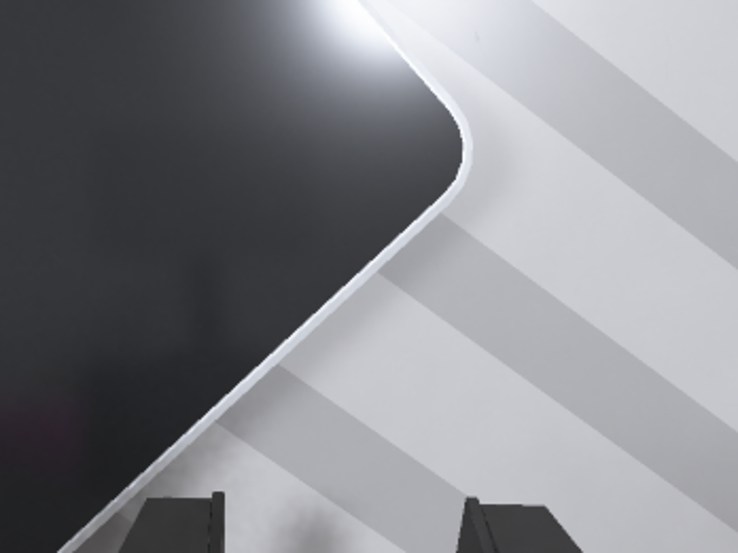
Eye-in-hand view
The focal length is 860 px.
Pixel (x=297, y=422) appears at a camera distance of 13.9 cm.
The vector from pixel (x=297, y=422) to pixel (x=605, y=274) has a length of 5.6 cm.
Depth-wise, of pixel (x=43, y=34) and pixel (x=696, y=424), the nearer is pixel (x=43, y=34).
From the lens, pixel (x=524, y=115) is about 14.1 cm away.
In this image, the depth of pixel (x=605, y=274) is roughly 14.6 cm.
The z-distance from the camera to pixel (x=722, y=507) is 15.4 cm.
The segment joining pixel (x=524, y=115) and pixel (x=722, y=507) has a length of 7.5 cm.
